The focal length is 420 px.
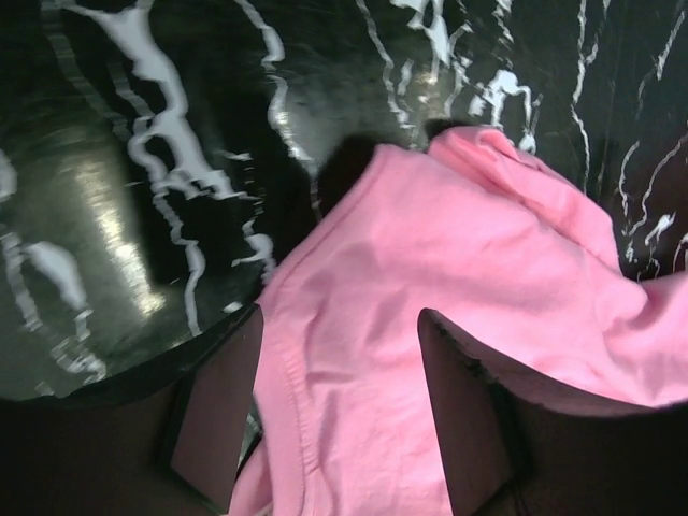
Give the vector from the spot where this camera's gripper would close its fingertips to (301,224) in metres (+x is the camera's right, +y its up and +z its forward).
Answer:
(-0.016, 0.034, 0.017)

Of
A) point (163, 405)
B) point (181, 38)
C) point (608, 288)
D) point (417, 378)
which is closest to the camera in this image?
point (163, 405)

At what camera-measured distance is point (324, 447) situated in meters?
0.206

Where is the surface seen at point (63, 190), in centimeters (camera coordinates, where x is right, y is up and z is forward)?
(-9.1, 2.3, 13.3)

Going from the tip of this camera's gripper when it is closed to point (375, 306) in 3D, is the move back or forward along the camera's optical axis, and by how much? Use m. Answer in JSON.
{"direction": "forward", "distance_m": 0.032}

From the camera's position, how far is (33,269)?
140mm

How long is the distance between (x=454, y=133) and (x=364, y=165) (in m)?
0.039

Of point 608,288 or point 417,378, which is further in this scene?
point 608,288

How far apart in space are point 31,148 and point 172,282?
0.061m

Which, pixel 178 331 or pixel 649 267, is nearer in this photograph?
pixel 178 331

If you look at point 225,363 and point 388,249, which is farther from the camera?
point 388,249

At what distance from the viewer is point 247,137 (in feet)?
0.480

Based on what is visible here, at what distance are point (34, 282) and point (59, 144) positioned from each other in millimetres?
49

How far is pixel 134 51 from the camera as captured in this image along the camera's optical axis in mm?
125

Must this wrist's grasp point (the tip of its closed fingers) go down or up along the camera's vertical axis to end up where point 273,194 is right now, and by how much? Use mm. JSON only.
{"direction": "up", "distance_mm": 45}

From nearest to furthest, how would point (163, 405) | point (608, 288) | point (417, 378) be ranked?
point (163, 405), point (417, 378), point (608, 288)

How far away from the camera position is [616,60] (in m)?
0.187

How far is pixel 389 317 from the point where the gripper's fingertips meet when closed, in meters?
0.038

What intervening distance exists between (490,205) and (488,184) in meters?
0.015

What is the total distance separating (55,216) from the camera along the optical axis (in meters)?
0.136

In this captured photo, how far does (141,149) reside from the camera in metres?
0.136

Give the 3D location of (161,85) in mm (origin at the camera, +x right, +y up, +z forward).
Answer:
(-58, 56, 131)

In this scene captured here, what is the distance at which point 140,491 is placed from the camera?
2.61 inches

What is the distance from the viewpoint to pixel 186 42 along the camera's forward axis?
12.9cm

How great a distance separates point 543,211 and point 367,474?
161 mm

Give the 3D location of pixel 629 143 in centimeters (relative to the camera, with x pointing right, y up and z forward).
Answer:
(14.4, 6.0, 21.0)

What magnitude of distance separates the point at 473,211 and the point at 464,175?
0.056 ft
